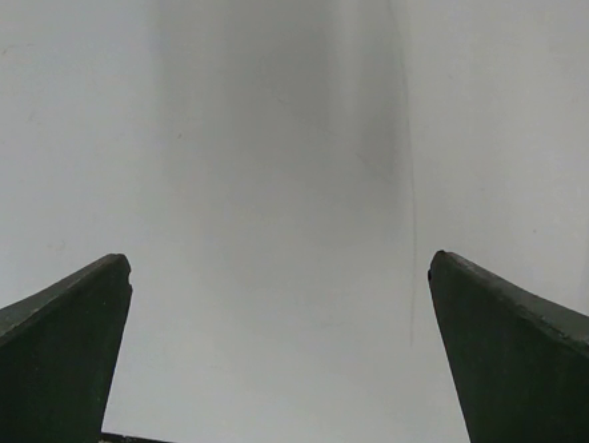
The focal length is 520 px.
<question>As seen in the photo, which lies farther from the camera: point (292, 339) or point (511, 254)?</question>
<answer>point (292, 339)</answer>
<question>What's the z-distance of point (347, 47) from the camera, in mm? Just the number.</question>
<answer>321</answer>
<question>How much farther into the scene does point (141, 35) lie than point (100, 268), in mm? Just the number.</question>
<answer>228</answer>
<question>Find out if point (556, 272) is farther than 600 millimeters from the camera
(Y/N)</question>
<answer>N.</answer>
<question>How far back from the lens is point (115, 431), in mm? Just the number.</question>
<answer>419</answer>
